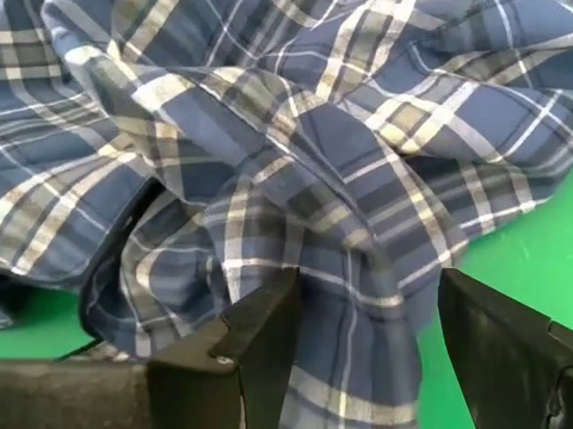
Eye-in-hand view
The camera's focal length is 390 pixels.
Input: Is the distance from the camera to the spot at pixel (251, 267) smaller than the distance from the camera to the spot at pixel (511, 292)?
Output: yes
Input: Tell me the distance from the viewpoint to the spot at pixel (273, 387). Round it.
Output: 3 in
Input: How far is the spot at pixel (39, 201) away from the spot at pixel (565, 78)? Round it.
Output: 8 in
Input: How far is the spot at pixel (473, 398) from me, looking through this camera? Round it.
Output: 3 in
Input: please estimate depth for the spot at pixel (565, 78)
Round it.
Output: 6 in
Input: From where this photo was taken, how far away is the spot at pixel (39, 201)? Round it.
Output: 6 in
